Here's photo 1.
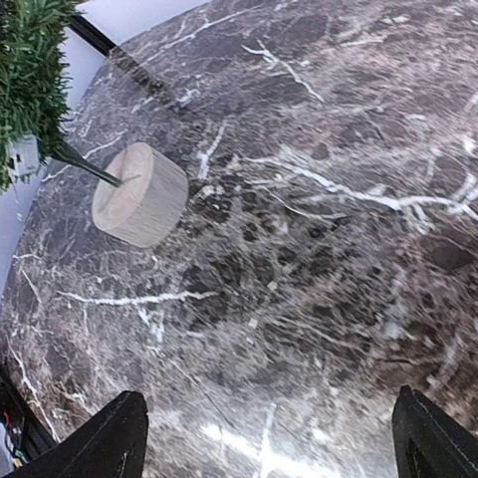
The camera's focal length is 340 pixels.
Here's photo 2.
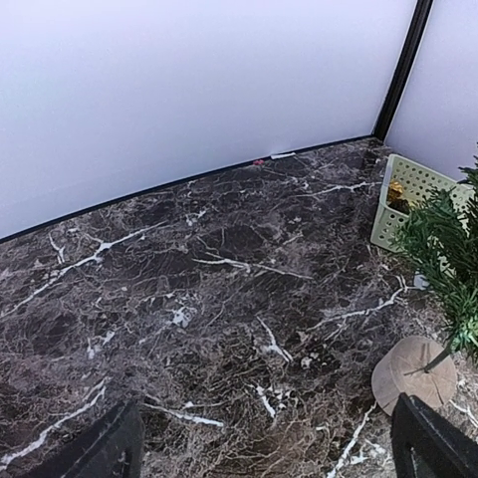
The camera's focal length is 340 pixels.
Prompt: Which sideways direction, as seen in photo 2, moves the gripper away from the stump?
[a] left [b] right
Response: [a]

